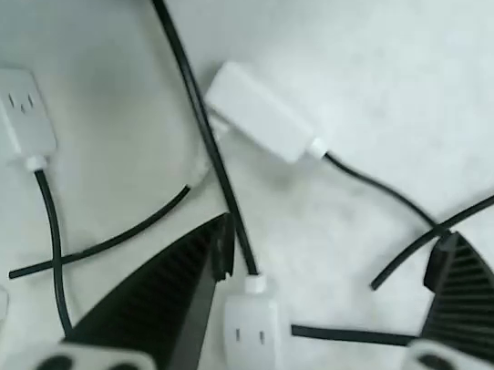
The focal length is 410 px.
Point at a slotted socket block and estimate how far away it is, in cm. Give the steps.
Pixel: (252, 342)
Opposite edges: (223, 334), (283, 334)
Apparent span = 283 - 223 = 60 px
Physical span ~ 3.2 cm
Distance = focal length * physical span / apparent span = 410 * 3.2 / 60 = 21.9 cm
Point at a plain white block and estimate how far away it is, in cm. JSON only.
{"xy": [259, 122], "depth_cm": 19.5}
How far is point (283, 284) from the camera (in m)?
0.214
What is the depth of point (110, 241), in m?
0.240
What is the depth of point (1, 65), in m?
0.254
